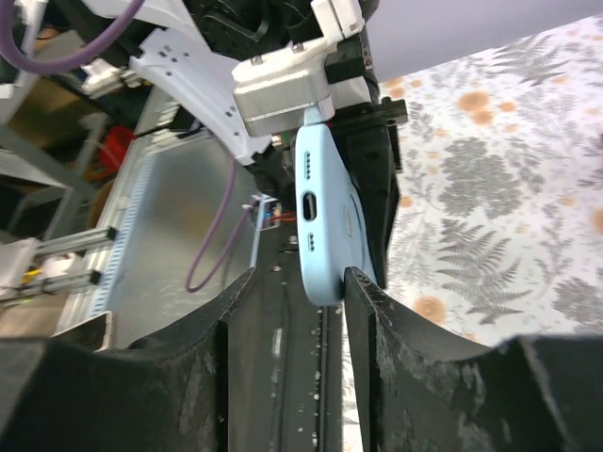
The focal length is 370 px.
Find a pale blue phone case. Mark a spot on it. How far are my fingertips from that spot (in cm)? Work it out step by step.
Where the fingertips would meet: at (300, 278), depth ≈ 14.9 cm
Pale blue phone case: at (332, 235), depth ≈ 14.2 cm
Ahead = object depth - fingertip depth = 14.2 - 14.9 = -0.7 cm
Right of the fingertips ≈ 1.2 cm
Down from the fingertips ≈ -1.7 cm
Total distance = sqrt(ahead^2 + right^2 + down^2) = sqrt((-0.7)^2 + 1.2^2 + (-1.7)^2) = 2.2 cm
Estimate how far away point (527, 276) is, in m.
0.438
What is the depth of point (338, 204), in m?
0.164
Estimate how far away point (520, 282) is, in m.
0.438
